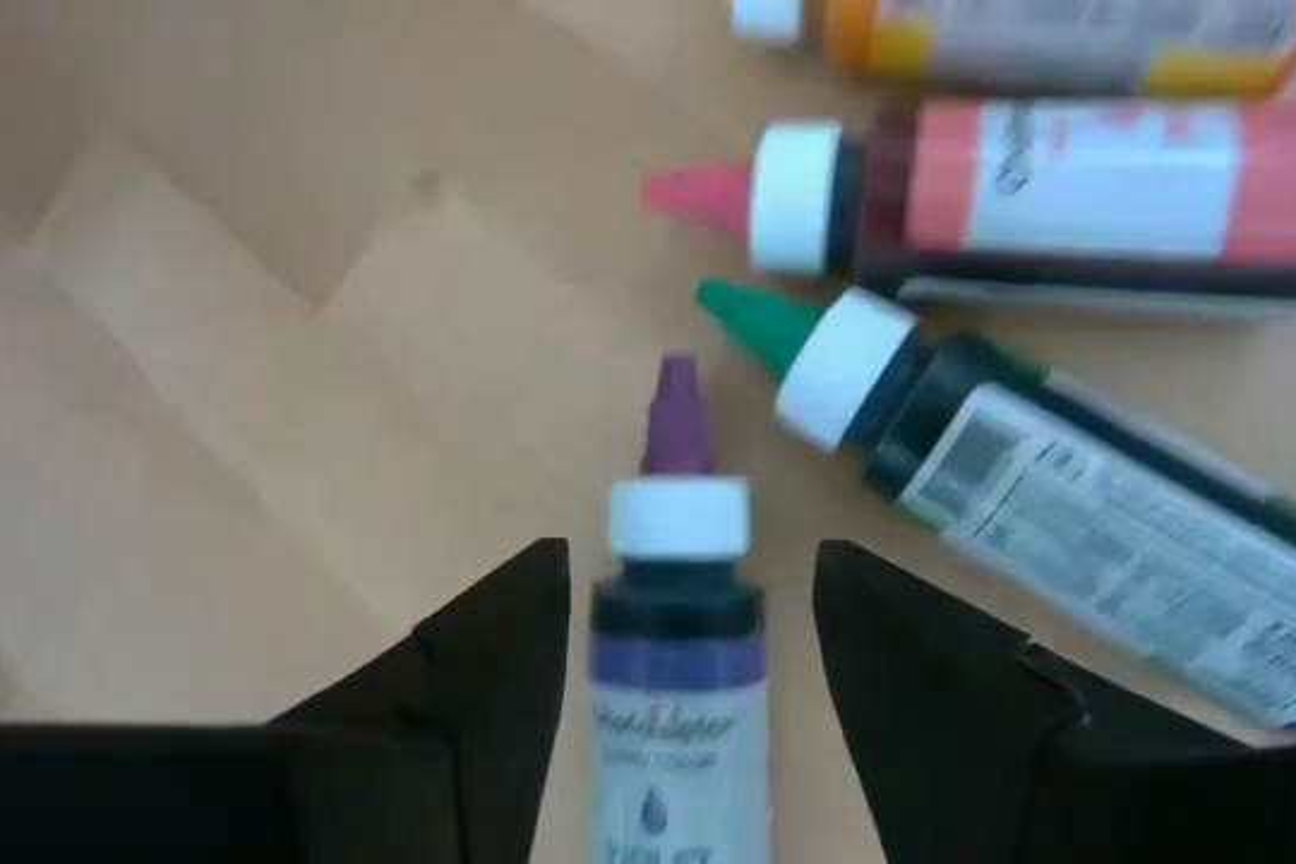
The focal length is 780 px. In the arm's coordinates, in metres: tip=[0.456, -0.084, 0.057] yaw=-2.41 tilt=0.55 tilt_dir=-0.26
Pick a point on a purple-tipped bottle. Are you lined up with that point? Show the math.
Purple-tipped bottle: pixel (678, 630)
Where the gripper would land: (728, 564)
Offset right in the image ≈ -0.008 m
Offset up in the image ≈ -0.010 m
Image right, in the arm's axes = (cos(yaw), sin(yaw)) = (cos(-2.41), sin(-2.41)) = (-0.744, -0.668)
Image up, in the arm's axes = (-sin(yaw), cos(yaw)) = (0.668, -0.744)
Move = offset right × image right + offset up × image up = -0.008 × (-0.744, -0.668) + (-0.010) × (0.668, -0.744) = (-0.001, 0.013) m
Target = tip + move = (0.456, -0.084) + (-0.001, 0.013) = (0.455, -0.071) m
Length of the move = √((-0.001)² + 0.013²) = 0.013 m
Lined up (within 0.02 m)? 0.013 < 0.02, so yes
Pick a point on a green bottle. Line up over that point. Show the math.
Green bottle: pixel (1069, 514)
Where the gripper would land: (728, 564)
Offset right in the image ≈ 0.053 m
Offset up in the image ≈ 0.009 m
Image right, in the arm's axes = (cos(yaw), sin(yaw)) = (cos(-2.41), sin(-2.41)) = (-0.744, -0.668)
Image up, in the arm's axes = (-sin(yaw), cos(yaw)) = (0.668, -0.744)
Move = offset right × image right + offset up × image up = 0.053 × (-0.744, -0.668) + 0.009 × (0.668, -0.744) = (-0.033, -0.042) m
Target = tip + move = (0.456, -0.084) + (-0.033, -0.042) = (0.423, -0.126) m
Length of the move = √((-0.033)² + (-0.042)²) = 0.053 m
Lined up already (within 0.02 m)? 0.053 ≥ 0.02, so no
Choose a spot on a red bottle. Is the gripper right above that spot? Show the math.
Red bottle: pixel (1093, 202)
Where the gripper would land: (728, 564)
Offset right in the image ≈ 0.061 m
Offset up in the image ≈ 0.058 m
Image right, in the arm's axes = (cos(yaw), sin(yaw)) = (cos(-2.41), sin(-2.41)) = (-0.744, -0.668)
Image up, in the arm's axes = (-sin(yaw), cos(yaw)) = (0.668, -0.744)
Move = offset right × image right + offset up × image up = 0.061 × (-0.744, -0.668) + 0.058 × (0.668, -0.744) = (-0.007, -0.084) m
Target = tip + move = (0.456, -0.084) + (-0.007, -0.084) = (0.449, -0.168) m
Length of the move = √((-0.007)² + (-0.084)²) = 0.084 m
Lined up (within 0.02 m)? 0.084 ≥ 0.02, so no
